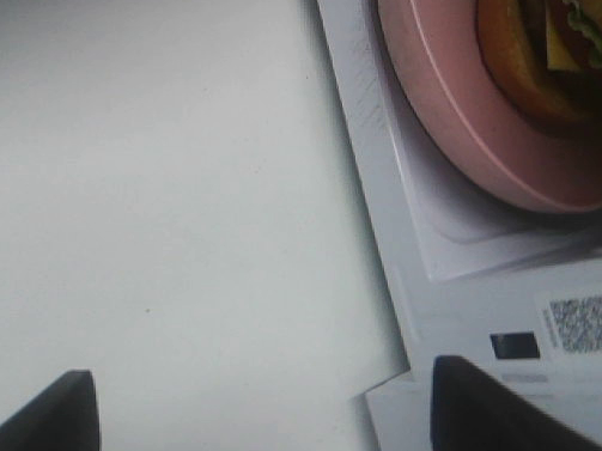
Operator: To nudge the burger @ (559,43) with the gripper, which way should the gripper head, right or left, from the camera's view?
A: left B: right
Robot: B
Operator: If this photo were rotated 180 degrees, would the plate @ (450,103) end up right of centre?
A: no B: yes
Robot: A
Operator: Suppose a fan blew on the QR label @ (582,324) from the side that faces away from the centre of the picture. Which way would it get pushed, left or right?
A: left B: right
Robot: A
